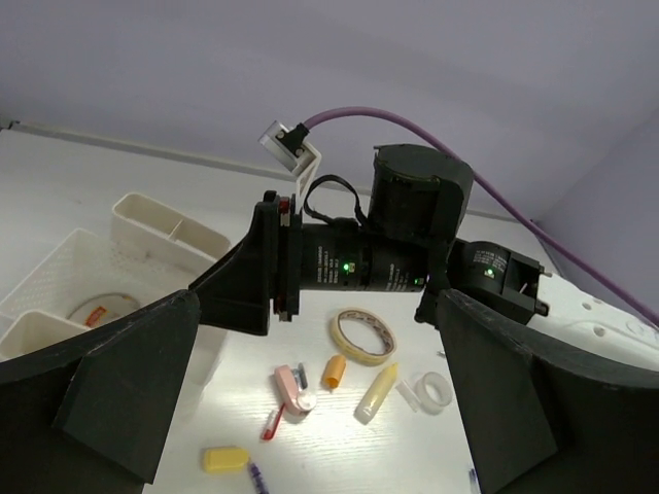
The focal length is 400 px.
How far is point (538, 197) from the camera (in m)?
1.003
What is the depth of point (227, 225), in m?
0.651
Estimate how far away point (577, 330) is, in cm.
28.5
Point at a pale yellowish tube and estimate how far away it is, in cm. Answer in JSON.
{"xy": [369, 406], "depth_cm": 53.1}
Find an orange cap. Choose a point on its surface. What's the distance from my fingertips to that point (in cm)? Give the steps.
Where the fingertips would meet: pixel (316, 296), depth ≈ 14.9 cm
Orange cap: pixel (335, 367), depth ≈ 54.0 cm
Ahead = object depth − fingertip depth = 54.0 − 14.9 = 39.1 cm
Right of the fingertips ≈ 0.9 cm
Down from the fingertips ≈ 13.8 cm
Distance = √(ahead² + right² + down²) = √(39.1² + 0.9² + 13.8²) = 41.5 cm
